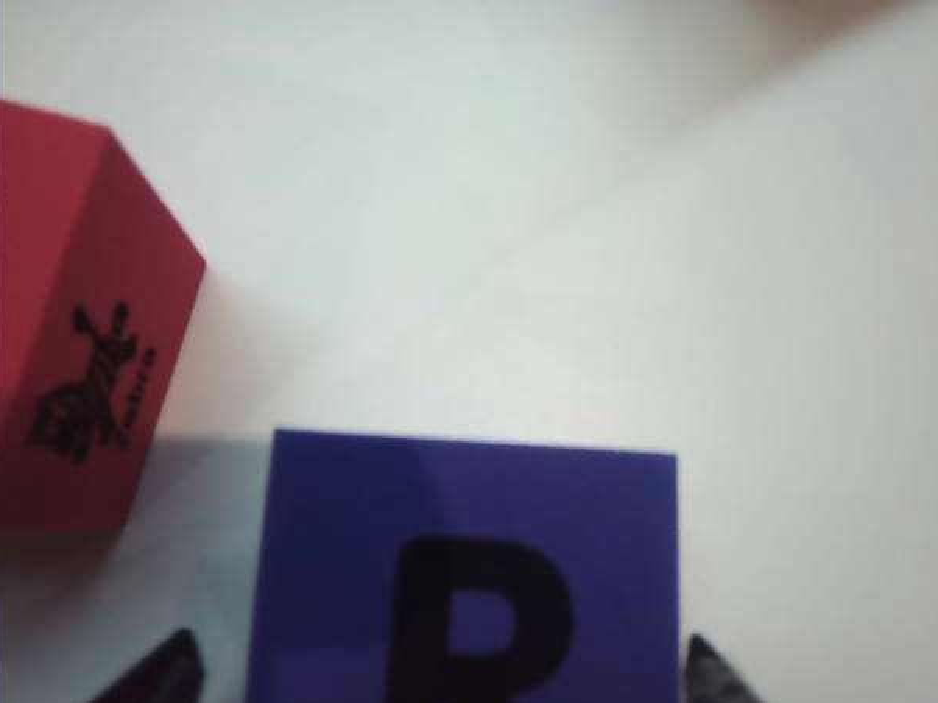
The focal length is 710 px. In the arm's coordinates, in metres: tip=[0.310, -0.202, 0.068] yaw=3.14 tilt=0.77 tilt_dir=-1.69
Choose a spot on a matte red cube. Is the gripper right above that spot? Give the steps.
Matte red cube: pixel (81, 328)
Going straight down, the gripper lands at: (438, 659)
Offset right in the picture ≈ -0.048 m
Offset up in the picture ≈ 0.041 m
Picture right, in the arm's axes = (cos(yaw), sin(yaw)) = (cos(3.14), sin(3.14)) = (-1.000, 0.002)
Picture up, in the arm's axes = (-sin(yaw), cos(yaw)) = (-0.002, -1.000)
Move = offset right · picture right + offset up · picture up = -0.048 · (-1.000, 0.002) + 0.041 · (-0.002, -1.000) = (0.048, -0.041) m
New position = tip + move = (0.310, -0.202) + (0.048, -0.041) = (0.358, -0.243) m
Distance to move = √(0.048² + (-0.041)²) = 0.063 m
Lined up (within 0.02 m)? 0.063 ≥ 0.02, so no
